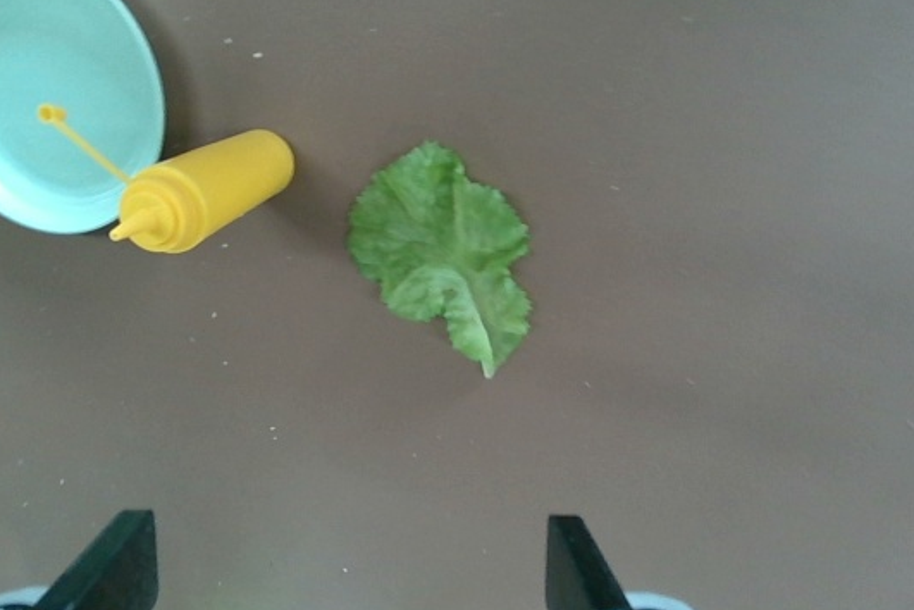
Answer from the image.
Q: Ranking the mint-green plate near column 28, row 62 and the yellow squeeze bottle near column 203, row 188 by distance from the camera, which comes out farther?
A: the mint-green plate
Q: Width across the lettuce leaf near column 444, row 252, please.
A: 149 millimeters
